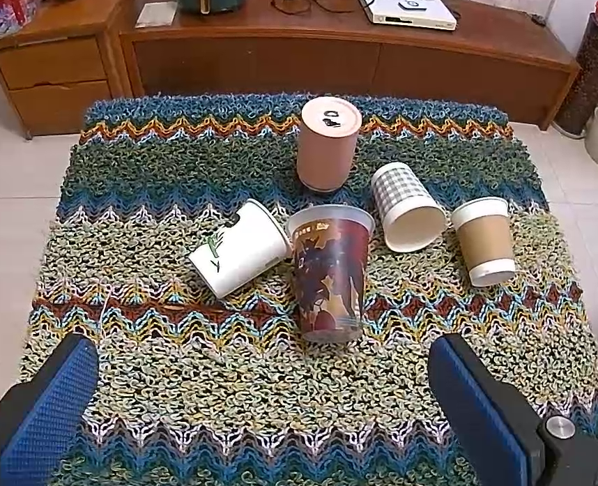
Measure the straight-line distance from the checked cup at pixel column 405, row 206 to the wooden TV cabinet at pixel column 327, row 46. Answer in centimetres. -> ~105.4 cm
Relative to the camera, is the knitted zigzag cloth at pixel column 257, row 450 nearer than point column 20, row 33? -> yes
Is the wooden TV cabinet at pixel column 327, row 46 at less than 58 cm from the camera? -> no
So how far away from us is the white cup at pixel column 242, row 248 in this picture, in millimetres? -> ~399 mm
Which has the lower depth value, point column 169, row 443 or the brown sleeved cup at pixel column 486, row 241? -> point column 169, row 443
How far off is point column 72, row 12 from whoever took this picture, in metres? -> ~1.068 m
